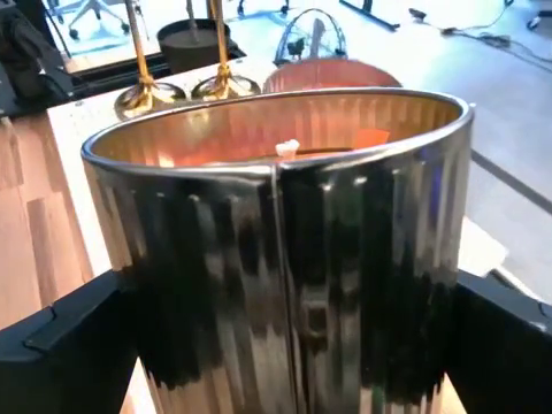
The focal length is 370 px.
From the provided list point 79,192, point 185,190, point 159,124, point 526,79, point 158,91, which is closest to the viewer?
point 185,190

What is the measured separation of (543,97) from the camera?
2296 millimetres

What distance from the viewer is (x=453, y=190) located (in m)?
0.066

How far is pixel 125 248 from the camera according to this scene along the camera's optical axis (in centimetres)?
6.8

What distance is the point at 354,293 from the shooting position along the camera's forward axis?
0.061 metres

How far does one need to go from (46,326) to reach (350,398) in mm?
56

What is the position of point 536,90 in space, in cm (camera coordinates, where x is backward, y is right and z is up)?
(-234.8, 158.3, 71.1)

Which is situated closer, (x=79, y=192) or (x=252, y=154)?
(x=252, y=154)

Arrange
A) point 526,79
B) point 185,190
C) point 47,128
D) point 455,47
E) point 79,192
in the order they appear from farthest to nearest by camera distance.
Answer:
point 455,47 → point 526,79 → point 47,128 → point 79,192 → point 185,190

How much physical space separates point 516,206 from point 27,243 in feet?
6.034

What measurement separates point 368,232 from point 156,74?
70.5 centimetres

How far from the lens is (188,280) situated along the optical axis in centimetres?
6.2

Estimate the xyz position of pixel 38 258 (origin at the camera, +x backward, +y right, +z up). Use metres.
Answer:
(-0.407, -0.271, -0.058)

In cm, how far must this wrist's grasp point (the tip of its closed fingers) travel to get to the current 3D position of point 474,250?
18.0

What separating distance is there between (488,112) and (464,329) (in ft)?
8.102

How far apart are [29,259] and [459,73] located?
107.08 inches

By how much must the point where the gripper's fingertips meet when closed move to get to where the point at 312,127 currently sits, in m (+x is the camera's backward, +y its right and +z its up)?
(-0.007, 0.007, 0.044)

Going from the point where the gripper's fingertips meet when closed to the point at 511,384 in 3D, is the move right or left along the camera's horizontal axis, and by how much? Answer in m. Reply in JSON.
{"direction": "right", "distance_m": 0.041}

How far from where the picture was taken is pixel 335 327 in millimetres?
63

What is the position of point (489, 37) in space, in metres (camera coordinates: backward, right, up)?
(-2.868, 1.593, 1.271)

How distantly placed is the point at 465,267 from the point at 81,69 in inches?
27.99

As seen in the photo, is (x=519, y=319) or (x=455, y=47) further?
(x=455, y=47)

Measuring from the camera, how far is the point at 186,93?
360 millimetres

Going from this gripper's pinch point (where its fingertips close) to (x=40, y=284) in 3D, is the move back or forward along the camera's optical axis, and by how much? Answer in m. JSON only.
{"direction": "forward", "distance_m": 0.274}

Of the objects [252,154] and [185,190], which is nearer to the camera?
[185,190]

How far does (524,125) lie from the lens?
2093 millimetres

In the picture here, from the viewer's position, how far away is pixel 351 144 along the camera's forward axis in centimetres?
11.6
